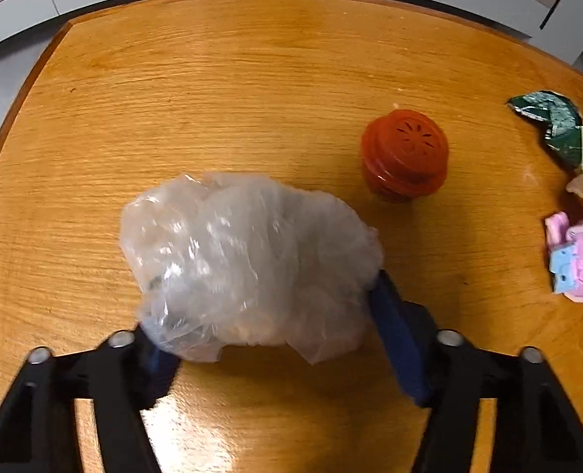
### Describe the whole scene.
A crumpled, translucent whitish plastic bag or wrapping sits on a shiny wooden surface, with dark gripper fingers on either side of it. A red round cap-like object is nearby, and a dark green item and a pink and blue object are partly visible at the right edge.

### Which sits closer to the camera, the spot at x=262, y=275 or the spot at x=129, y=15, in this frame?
The spot at x=262, y=275

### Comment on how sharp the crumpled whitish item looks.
It looks somewhat blurry and soft.

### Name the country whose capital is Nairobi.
Nairobi is the capital of Kenya.

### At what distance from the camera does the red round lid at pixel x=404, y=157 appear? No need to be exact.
About 13 centimeters

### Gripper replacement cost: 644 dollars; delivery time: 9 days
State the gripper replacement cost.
644 dollars

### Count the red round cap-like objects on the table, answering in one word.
One

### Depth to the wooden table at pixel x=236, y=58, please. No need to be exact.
About 18 centimeters

